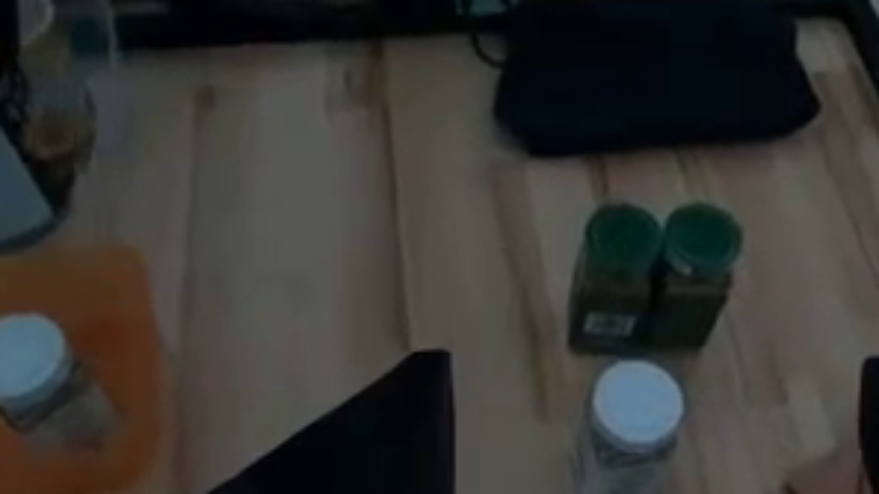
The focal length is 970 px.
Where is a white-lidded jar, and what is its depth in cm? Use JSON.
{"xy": [28, 371], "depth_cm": 45.2}
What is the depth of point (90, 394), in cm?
49.2
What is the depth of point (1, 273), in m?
0.541
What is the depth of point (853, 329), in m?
0.651
